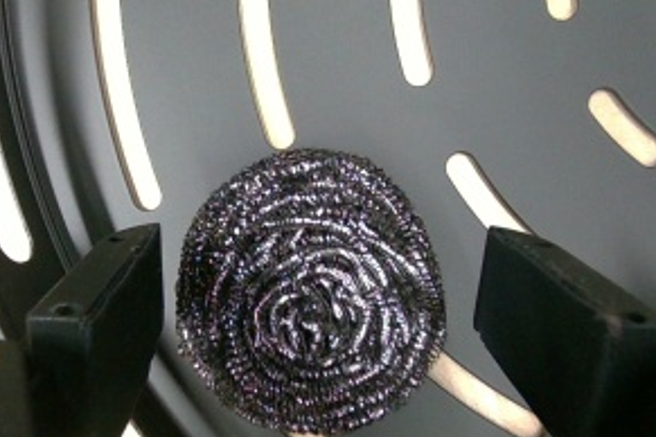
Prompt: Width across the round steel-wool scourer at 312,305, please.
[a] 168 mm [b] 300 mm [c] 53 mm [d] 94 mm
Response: c

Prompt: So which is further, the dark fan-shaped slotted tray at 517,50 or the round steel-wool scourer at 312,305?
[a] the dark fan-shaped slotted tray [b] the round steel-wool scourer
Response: a

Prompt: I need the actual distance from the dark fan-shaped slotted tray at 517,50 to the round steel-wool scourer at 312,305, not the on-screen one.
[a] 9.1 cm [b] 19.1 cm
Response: a

